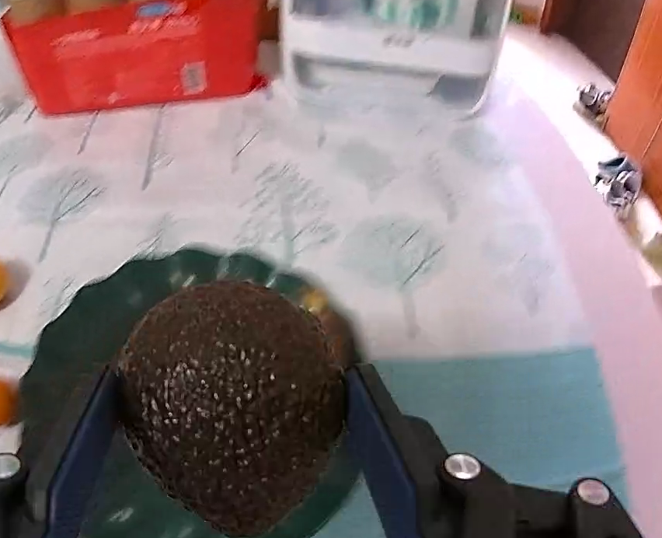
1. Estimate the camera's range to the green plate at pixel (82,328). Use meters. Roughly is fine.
0.31 meters
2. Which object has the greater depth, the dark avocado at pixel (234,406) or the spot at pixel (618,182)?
The spot at pixel (618,182)
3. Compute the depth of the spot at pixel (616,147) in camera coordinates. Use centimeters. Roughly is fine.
191 centimeters
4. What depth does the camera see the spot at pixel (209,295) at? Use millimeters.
114 millimeters
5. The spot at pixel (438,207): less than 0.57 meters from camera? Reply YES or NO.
YES
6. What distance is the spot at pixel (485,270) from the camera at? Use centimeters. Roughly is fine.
41 centimeters
